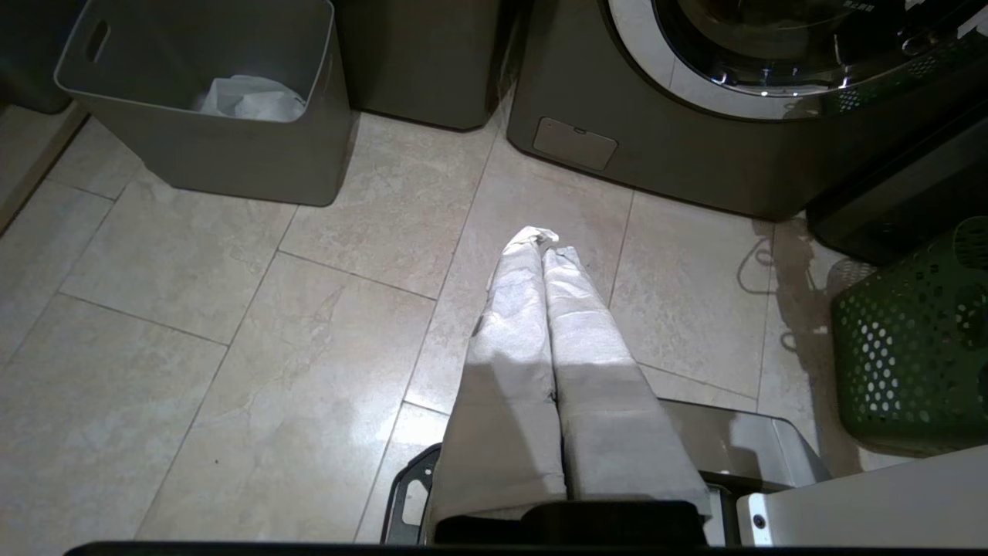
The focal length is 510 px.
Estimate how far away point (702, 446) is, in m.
0.753
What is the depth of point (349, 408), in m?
0.932
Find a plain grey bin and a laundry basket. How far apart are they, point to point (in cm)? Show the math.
Plain grey bin: at (149, 49), depth ≈ 93.1 cm
Laundry basket: at (911, 317), depth ≈ 86.9 cm
Offset across the image ≈ 144.6 cm
Depth offset = 93.1 - 86.9 = 6.2 cm
Total distance = sqrt(offset across the image^2 + depth offset^2) = sqrt(144.6^2 + 6.2^2) = 144.7 cm
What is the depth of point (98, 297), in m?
0.958
